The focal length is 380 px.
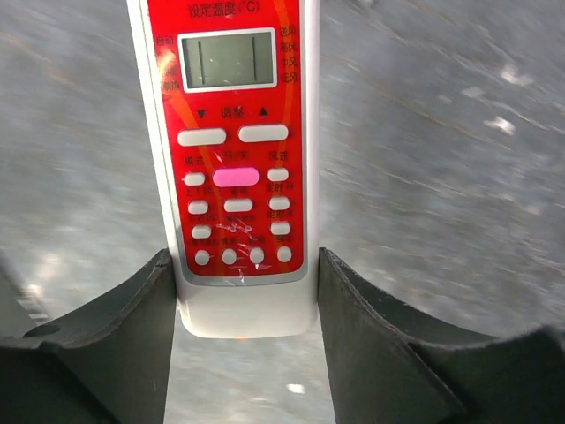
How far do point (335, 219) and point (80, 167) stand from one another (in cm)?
20.9

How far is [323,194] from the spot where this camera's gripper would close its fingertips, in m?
0.102

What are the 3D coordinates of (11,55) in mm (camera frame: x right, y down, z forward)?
(-232, -134, 306)

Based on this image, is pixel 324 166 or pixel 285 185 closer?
pixel 285 185

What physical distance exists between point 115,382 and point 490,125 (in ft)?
0.691

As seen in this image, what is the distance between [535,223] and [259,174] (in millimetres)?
163

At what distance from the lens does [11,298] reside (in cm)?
34.5

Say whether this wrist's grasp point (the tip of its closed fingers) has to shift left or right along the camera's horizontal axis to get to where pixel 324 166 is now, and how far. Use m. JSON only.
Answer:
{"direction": "right", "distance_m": 0.039}

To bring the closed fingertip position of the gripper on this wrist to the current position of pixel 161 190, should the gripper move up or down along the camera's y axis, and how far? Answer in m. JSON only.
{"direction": "up", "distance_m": 0.025}

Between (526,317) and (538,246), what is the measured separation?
3.9cm

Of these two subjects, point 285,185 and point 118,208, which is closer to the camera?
point 285,185

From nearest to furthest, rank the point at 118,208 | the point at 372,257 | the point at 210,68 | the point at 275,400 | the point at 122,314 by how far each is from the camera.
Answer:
the point at 122,314
the point at 210,68
the point at 372,257
the point at 275,400
the point at 118,208

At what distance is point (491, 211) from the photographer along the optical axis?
21.3cm

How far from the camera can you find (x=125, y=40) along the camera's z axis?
10.60 inches

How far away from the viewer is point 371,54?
0.220 meters

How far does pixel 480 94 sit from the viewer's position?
0.207m

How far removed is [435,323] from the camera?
80mm

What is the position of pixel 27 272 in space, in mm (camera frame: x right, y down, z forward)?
(-237, 56, 335)

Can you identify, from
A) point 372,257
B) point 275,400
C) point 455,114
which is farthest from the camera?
point 275,400

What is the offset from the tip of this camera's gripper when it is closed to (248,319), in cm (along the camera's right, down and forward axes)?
(0.1, 2.2, -0.8)

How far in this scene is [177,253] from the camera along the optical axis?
130 mm

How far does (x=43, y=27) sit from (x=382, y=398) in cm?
35.6

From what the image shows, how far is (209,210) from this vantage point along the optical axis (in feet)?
0.408

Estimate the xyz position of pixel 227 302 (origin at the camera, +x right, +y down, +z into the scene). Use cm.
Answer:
(-2.0, 3.3, 13.7)

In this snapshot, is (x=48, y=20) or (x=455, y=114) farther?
(x=48, y=20)

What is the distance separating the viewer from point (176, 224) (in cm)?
12.6

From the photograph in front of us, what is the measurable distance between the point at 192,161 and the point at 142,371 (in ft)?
0.203
